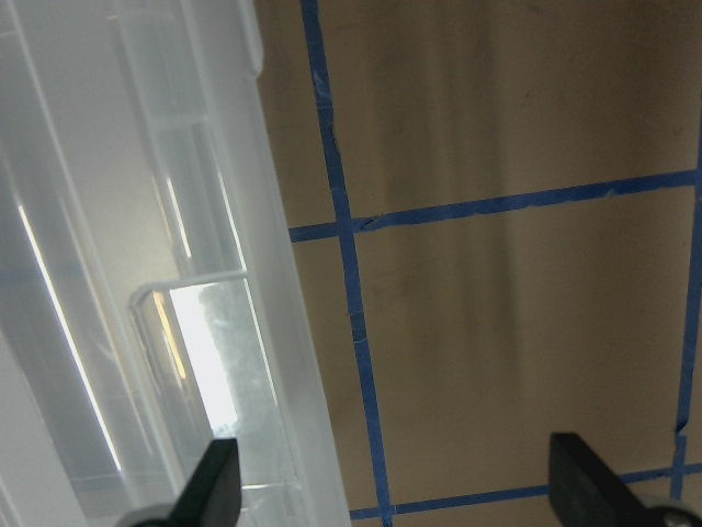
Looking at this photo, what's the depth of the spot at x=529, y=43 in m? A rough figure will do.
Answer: 0.30m
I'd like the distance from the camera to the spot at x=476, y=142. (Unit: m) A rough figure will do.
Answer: 0.32m
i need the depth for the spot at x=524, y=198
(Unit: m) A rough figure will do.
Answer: 0.33m
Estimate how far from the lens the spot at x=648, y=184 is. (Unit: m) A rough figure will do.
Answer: 0.33m
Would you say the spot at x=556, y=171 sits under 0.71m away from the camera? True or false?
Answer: True
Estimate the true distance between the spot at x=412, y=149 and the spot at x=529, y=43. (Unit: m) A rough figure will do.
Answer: 0.09m
